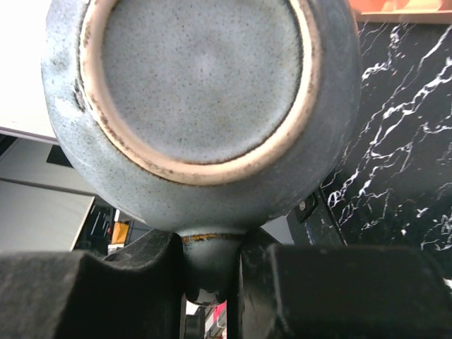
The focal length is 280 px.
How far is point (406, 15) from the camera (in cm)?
37.8
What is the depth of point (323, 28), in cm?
7.7
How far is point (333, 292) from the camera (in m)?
0.031
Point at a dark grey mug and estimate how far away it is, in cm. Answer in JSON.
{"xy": [205, 113], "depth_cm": 7.8}
